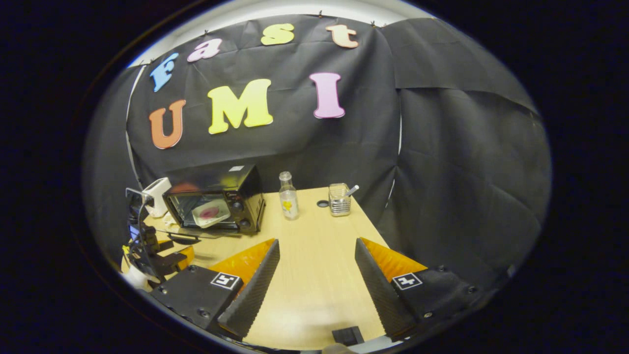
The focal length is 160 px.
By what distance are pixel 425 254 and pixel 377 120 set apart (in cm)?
94.9

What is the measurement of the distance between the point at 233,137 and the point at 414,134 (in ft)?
3.180

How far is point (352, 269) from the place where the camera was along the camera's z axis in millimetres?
340

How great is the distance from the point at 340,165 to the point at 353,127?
0.833ft

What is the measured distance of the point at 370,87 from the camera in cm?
69.7

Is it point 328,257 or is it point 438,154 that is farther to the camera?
point 438,154

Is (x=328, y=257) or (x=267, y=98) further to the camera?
(x=267, y=98)

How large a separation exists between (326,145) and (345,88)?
1.245 feet

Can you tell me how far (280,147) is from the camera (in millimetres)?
777

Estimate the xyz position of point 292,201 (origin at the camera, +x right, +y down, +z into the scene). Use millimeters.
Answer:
(-78, 79, 533)

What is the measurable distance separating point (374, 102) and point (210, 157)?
967mm

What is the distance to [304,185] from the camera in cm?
88.4

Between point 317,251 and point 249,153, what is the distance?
0.629 meters

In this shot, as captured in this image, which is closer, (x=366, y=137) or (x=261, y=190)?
(x=261, y=190)

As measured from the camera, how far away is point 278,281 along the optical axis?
1.018 ft

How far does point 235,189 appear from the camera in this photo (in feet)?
1.317

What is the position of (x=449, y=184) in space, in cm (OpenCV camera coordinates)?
(62.8, 1.5, 52.8)

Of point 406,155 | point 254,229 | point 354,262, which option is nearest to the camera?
point 354,262

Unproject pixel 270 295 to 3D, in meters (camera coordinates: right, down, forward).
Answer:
(-0.106, 0.309, 0.266)

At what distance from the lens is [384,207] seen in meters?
1.049

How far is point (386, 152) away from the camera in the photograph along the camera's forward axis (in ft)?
2.863

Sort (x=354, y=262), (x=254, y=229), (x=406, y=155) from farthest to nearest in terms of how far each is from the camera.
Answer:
1. (x=406, y=155)
2. (x=254, y=229)
3. (x=354, y=262)

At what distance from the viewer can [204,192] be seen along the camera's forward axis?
395 mm
